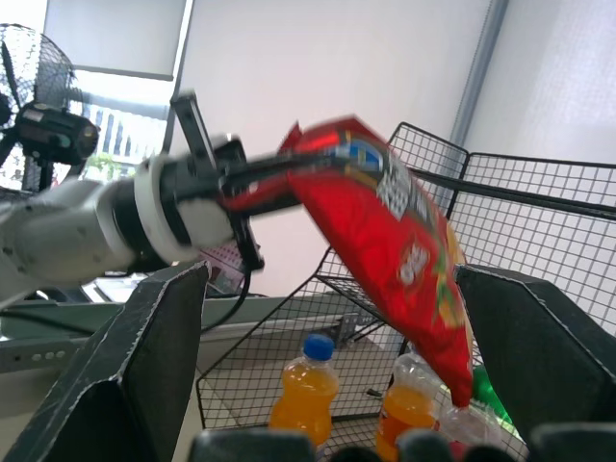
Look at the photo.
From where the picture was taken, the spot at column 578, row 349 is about 2.5 inches away.
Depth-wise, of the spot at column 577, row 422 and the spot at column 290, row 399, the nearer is the spot at column 577, row 422.
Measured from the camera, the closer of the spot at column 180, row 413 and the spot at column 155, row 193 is the spot at column 180, row 413.
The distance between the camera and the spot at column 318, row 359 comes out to 14.6 inches.
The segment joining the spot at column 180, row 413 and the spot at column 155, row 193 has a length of 6.5 inches.
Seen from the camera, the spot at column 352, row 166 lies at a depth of 7.7 inches.
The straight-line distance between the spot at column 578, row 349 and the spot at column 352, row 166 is 5.7 inches.
